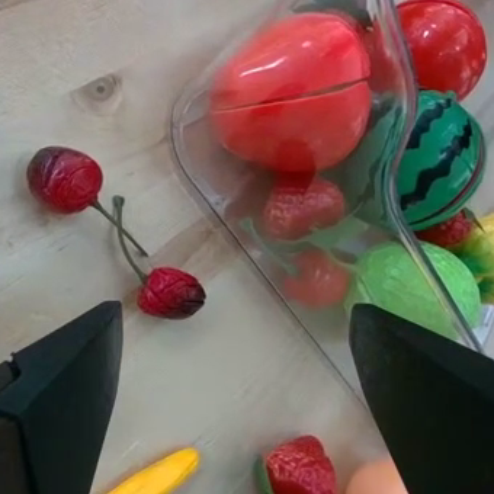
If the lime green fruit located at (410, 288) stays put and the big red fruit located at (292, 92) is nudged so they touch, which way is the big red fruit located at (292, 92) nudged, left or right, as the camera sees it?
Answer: right
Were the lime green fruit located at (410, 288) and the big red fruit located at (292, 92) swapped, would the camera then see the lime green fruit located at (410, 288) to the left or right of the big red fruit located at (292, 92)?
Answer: left
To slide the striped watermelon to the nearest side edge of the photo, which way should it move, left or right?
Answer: right
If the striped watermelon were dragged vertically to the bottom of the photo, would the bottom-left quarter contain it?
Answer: no
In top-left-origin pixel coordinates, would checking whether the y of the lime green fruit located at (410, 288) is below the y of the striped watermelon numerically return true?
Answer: no
